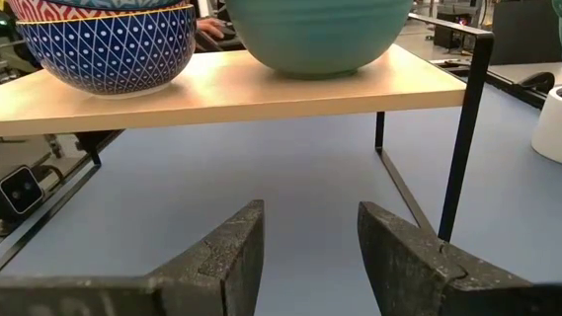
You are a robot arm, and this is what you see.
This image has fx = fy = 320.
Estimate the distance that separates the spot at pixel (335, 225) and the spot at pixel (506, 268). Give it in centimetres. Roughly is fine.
Best guess: 15 centimetres.
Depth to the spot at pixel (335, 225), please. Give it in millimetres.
344 millimetres.
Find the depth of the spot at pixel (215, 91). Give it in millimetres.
The camera is 260 millimetres from the spot at pixel (215, 91).
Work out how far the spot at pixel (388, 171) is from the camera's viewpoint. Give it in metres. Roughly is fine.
It's about 0.43 metres away.
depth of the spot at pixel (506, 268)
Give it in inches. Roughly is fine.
That's 11 inches.
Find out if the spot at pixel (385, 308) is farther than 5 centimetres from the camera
Yes
